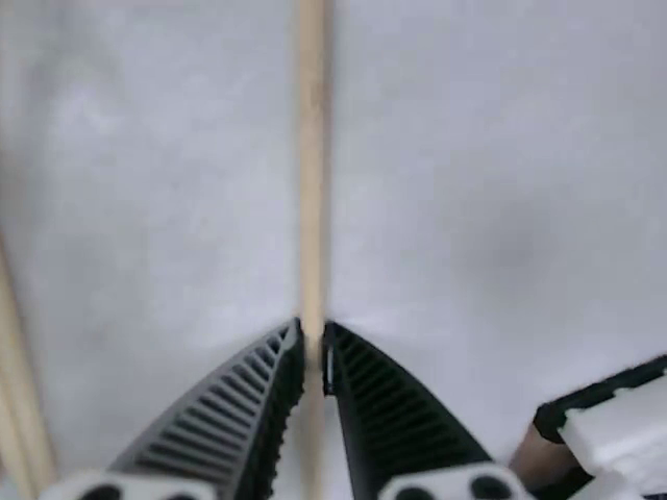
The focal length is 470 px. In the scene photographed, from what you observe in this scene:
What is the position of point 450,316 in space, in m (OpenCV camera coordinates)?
(0.037, 0.021, 0.136)

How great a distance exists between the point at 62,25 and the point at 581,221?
126 mm

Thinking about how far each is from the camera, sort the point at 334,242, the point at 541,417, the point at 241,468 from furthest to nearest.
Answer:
the point at 541,417, the point at 334,242, the point at 241,468

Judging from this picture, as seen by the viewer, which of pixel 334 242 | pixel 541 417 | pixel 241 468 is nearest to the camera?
pixel 241 468

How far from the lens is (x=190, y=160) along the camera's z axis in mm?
102

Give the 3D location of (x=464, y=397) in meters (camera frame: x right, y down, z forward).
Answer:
(0.046, 0.050, 0.155)

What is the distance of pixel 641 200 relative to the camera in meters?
0.12

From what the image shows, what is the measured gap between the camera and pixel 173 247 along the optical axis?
0.368ft

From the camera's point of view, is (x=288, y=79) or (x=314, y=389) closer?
(x=288, y=79)

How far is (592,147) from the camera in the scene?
11.4 centimetres

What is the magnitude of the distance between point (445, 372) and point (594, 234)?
58mm

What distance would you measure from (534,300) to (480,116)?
6.1 cm

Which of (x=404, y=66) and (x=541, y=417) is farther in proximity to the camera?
(x=541, y=417)

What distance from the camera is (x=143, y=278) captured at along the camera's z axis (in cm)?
11.5

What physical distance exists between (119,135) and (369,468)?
0.268 ft

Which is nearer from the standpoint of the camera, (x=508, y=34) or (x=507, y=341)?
(x=508, y=34)

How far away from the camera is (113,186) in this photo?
4.03 inches

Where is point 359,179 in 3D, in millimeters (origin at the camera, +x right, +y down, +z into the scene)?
(8, -15, 110)

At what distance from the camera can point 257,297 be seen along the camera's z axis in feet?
0.41

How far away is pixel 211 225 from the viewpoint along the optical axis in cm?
11.1

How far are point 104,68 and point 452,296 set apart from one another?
101mm

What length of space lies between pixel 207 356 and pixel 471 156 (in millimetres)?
87

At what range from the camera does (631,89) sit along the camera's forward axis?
108mm
